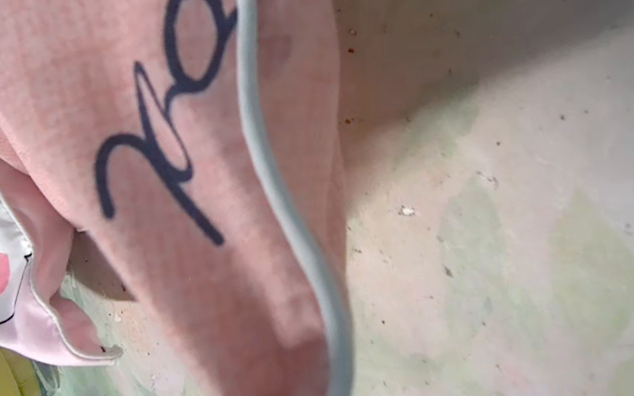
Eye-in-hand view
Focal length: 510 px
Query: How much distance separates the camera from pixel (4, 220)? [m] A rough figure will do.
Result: 0.32 m
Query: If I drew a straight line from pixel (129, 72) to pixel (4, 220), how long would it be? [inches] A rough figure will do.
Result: 12 in
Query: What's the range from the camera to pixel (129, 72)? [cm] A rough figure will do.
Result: 8 cm
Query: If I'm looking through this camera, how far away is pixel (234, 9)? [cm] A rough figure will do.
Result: 7 cm
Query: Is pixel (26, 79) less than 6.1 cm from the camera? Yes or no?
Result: no
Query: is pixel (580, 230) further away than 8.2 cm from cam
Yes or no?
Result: yes
